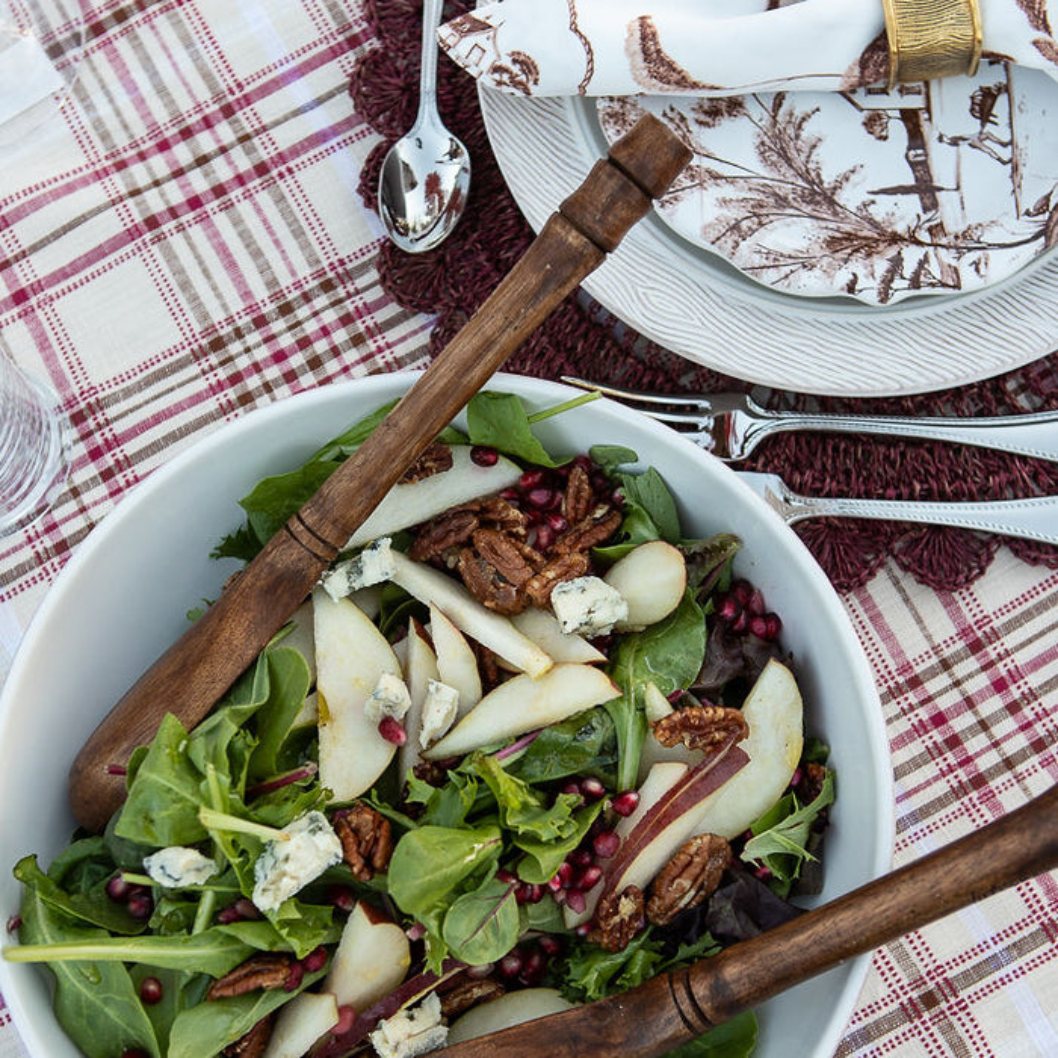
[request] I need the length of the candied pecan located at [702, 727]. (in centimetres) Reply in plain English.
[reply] It measures roughly 3 cm.
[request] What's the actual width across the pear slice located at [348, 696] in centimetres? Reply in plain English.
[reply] Looks like 3 cm.
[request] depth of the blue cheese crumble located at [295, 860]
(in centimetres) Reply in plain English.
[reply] About 57 cm.
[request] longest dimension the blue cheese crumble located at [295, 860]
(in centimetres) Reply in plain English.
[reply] Probably 3 cm.
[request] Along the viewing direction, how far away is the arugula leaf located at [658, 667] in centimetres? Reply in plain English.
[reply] About 63 cm.
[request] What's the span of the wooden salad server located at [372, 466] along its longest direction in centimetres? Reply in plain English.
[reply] 28 cm end to end.
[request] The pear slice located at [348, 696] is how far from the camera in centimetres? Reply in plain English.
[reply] It's roughly 61 cm from the lens.
